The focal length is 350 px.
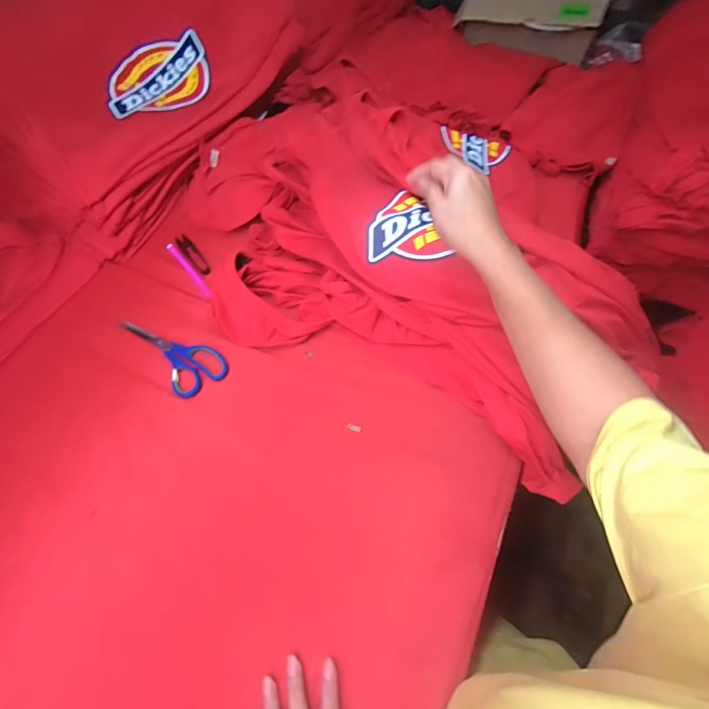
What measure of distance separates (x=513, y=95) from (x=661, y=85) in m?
0.268

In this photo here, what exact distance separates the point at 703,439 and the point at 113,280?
0.943 m

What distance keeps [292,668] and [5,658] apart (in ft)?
1.077

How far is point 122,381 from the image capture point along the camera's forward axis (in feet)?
1.638

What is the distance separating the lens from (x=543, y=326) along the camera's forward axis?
32.8 cm

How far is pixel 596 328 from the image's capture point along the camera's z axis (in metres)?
0.421

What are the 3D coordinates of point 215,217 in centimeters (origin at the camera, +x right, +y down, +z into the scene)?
(-24.0, -23.4, 60.2)

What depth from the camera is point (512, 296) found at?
1.106ft

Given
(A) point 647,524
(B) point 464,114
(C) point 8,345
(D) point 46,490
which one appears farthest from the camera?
(B) point 464,114

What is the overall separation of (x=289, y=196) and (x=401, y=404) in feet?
1.223

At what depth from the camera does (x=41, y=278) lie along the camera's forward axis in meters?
0.540

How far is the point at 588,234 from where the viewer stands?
719 millimetres

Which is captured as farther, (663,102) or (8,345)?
(663,102)

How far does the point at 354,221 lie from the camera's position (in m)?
0.483

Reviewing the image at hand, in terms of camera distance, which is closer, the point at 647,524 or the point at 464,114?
the point at 647,524

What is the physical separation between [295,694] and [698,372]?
0.747m

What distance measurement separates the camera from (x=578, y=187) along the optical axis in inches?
25.01

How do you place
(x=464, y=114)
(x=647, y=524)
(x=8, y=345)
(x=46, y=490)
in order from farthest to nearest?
(x=464, y=114) > (x=8, y=345) > (x=46, y=490) > (x=647, y=524)

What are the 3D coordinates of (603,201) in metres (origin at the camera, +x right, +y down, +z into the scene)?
(0.494, -0.304, 0.697)

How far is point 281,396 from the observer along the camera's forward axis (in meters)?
0.485

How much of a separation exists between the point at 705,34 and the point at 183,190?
102.6 cm

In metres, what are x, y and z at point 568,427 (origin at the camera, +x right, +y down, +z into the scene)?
(0.199, 0.068, 0.325)
